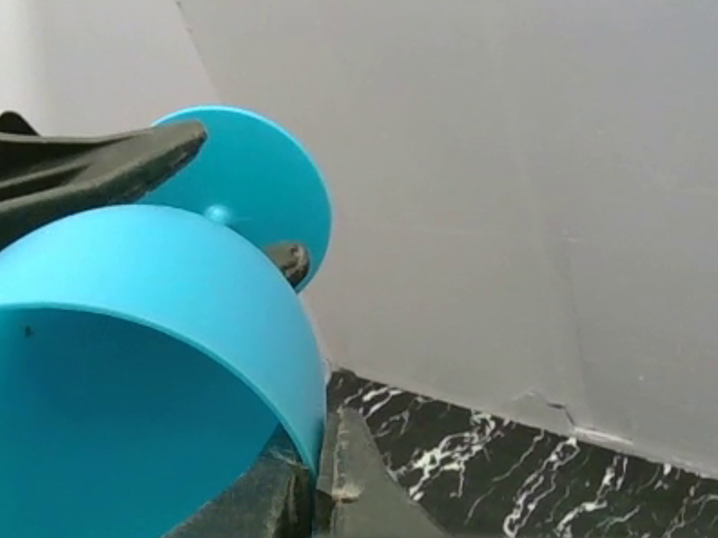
depth to the point at 281,216: 10.4 inches
real distance the point at 281,216 to the point at 225,323: 5.6 inches
the point at 584,232 camera range: 27.6 inches
estimated depth of the point at 552,31: 24.6 inches
the point at 269,227 camera range: 10.4 inches
which nearer the point at 292,160 or the point at 225,323: The point at 225,323
the point at 548,62 z-depth: 25.2 inches
